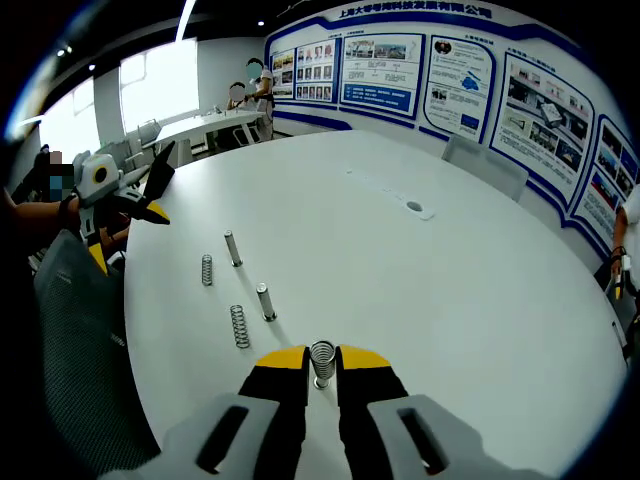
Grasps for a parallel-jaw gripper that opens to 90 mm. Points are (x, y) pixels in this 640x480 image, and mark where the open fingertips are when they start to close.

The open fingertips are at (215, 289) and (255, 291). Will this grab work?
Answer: No

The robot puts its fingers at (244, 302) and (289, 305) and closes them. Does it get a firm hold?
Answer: Yes

